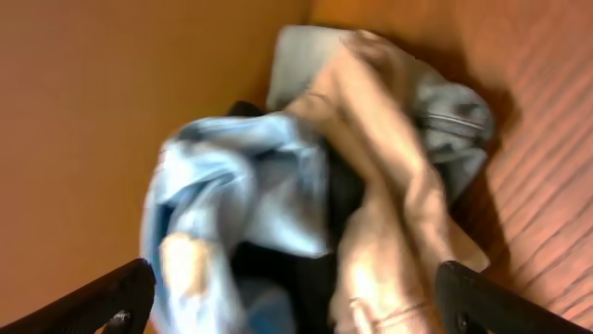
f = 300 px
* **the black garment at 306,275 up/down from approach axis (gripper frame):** Down: 0.07 meters.
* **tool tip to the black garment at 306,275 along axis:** 0.07 meters.
